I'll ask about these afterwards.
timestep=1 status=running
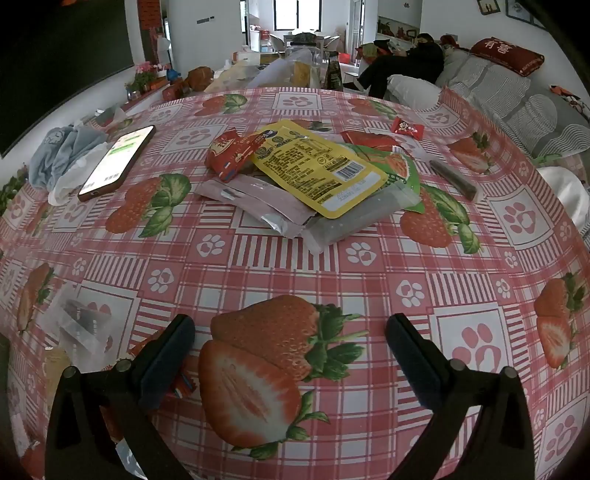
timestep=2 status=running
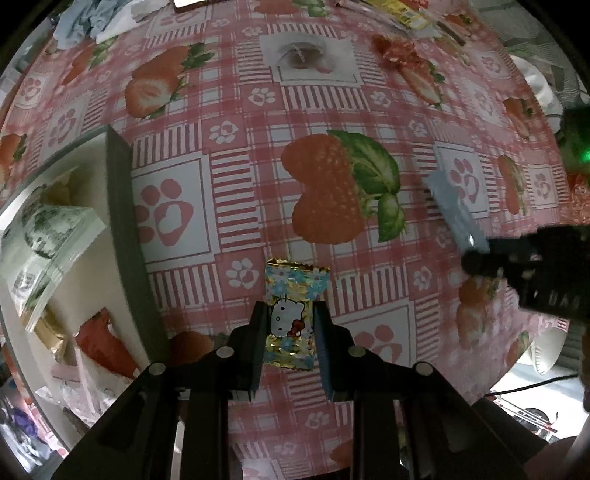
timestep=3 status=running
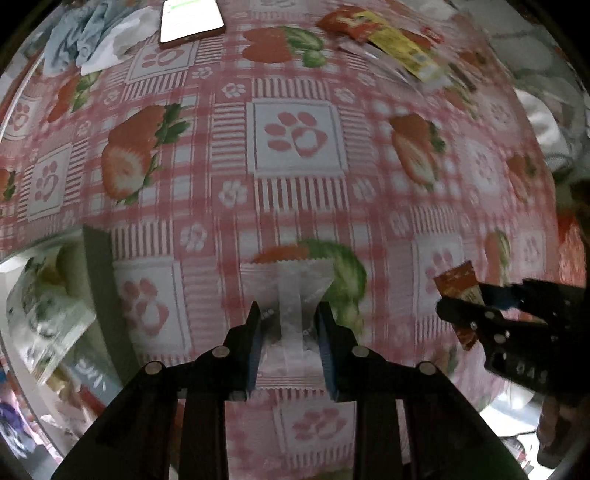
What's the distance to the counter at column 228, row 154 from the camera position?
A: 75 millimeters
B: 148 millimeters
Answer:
B
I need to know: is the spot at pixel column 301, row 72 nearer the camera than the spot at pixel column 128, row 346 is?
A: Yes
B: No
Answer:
B
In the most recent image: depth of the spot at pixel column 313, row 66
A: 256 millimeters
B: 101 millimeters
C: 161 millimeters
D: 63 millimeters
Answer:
C
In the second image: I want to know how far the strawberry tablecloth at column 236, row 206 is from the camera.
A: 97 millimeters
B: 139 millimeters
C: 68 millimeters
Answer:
B
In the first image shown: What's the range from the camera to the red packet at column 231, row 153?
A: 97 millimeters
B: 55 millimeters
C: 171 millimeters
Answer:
C
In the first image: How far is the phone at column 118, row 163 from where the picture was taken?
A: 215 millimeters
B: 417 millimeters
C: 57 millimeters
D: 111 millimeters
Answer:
A
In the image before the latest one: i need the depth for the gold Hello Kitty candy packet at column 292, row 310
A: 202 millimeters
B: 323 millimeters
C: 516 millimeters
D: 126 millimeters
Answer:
D
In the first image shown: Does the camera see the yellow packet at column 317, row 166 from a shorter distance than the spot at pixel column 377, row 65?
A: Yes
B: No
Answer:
A
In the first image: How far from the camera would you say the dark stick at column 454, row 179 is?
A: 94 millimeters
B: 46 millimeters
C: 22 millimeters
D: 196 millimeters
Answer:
D
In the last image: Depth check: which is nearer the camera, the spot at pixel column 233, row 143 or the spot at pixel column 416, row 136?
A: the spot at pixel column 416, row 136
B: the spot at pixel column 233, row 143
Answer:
B
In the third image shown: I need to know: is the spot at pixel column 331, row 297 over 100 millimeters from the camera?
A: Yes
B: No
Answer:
A
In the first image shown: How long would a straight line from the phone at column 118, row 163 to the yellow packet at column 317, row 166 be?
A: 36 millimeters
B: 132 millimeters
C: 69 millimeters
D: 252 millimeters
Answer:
D
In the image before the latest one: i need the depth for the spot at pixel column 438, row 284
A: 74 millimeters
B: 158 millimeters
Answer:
B
